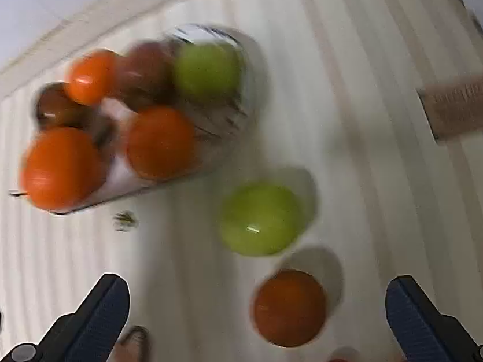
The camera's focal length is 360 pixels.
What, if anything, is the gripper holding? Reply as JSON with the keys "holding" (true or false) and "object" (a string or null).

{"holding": false, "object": null}

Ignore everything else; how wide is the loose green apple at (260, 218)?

57 mm

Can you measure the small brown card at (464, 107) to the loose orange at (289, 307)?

210 mm

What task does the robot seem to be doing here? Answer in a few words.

Picking up or sorting fruit

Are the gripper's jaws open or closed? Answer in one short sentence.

The gripper's jaws are open.

